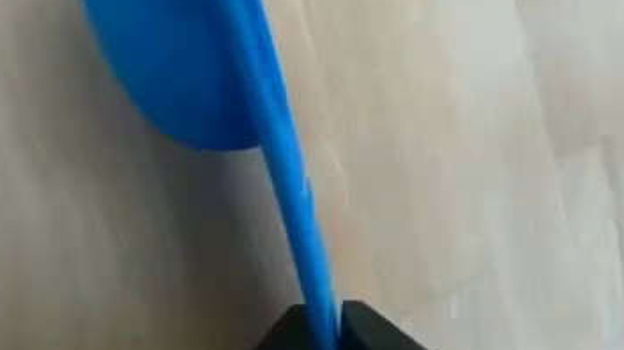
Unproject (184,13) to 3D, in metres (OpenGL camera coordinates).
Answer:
(-0.017, 0.021, -0.077)

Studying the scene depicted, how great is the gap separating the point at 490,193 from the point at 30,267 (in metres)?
0.106

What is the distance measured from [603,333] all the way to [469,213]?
0.212 feet

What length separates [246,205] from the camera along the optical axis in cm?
10.4

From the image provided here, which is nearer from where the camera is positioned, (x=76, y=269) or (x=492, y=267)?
(x=76, y=269)

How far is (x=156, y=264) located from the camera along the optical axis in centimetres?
9.0

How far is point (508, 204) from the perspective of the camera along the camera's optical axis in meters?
0.146

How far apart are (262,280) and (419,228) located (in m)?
0.041

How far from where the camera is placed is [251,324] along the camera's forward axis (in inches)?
3.97

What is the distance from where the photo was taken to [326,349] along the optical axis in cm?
8.5

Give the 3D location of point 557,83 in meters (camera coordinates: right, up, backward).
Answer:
(0.067, 0.024, -0.166)

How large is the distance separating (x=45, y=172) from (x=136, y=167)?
14 mm

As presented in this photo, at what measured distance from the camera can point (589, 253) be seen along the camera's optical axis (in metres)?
0.166

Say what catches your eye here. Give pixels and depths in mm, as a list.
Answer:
- blue cup [174, 43]: 78 mm

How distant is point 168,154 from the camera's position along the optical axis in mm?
95

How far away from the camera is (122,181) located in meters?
0.087

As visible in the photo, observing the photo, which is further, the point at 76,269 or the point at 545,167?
the point at 545,167

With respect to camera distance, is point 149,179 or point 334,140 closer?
point 149,179
